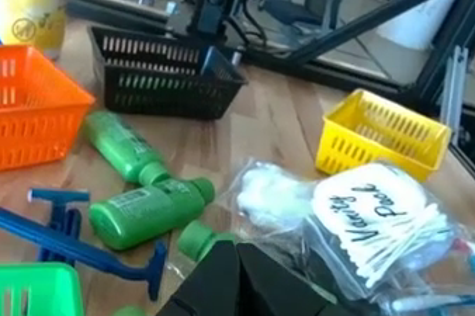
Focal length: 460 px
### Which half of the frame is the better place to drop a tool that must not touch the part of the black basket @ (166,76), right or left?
Right.

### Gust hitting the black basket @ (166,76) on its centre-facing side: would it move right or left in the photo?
Left.

